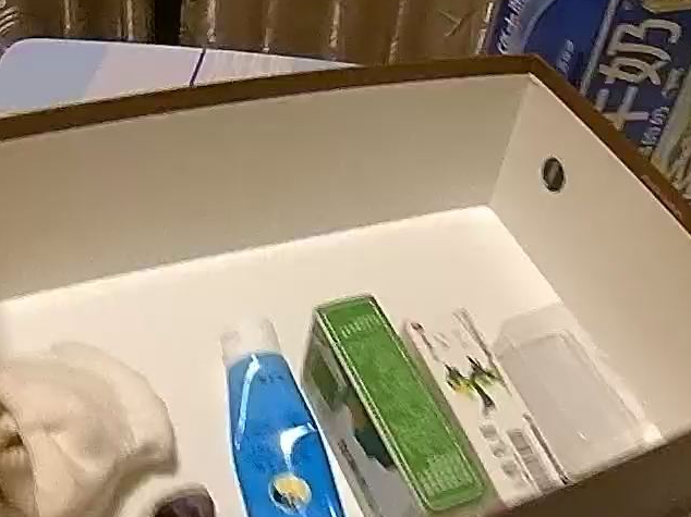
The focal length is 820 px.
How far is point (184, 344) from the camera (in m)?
0.421
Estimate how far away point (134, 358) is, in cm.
41.2
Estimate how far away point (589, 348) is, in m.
0.439
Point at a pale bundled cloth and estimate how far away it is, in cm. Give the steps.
Location: (69, 416)
Opposite edges: (10, 362), (117, 490)
Size in pixels = √((117 − 10)² + (490 − 362)²) = 167 px
True size ≈ 7.1 cm
Distance = focal length × true size / size in pixels = 820 × 7.1 / 167 = 34.9 cm
